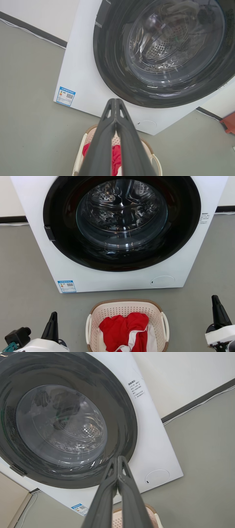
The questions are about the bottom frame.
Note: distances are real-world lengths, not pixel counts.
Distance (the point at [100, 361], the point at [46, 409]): 23.2 cm
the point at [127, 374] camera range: 34.3 cm
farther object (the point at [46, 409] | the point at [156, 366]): the point at [156, 366]
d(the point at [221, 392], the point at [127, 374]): 94.9 cm
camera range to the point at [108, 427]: 41.3 cm
